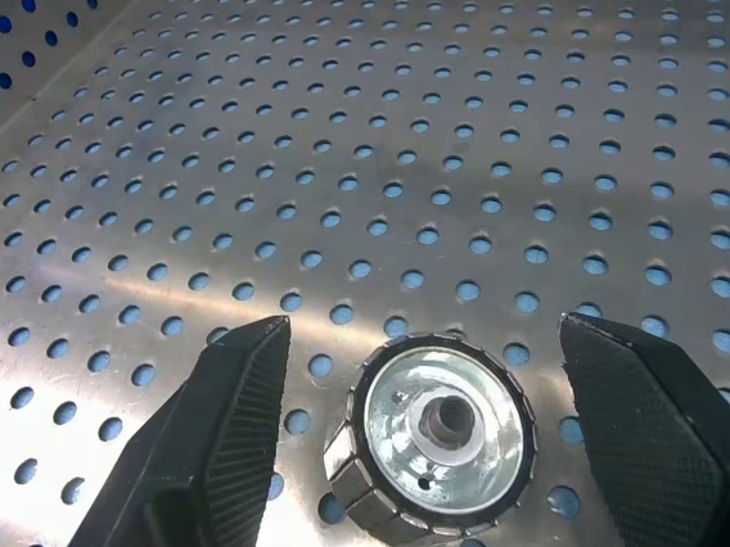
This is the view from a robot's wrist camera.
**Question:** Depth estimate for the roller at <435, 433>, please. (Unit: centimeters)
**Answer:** 9.6 cm

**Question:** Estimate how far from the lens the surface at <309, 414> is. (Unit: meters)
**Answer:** 0.127 m

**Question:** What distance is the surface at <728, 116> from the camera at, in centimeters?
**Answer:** 16.9 cm

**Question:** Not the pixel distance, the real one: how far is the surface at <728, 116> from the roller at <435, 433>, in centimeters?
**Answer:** 15.6 cm

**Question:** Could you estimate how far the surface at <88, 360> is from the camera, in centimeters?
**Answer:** 14.5 cm

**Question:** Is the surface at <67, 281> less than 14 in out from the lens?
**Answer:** Yes

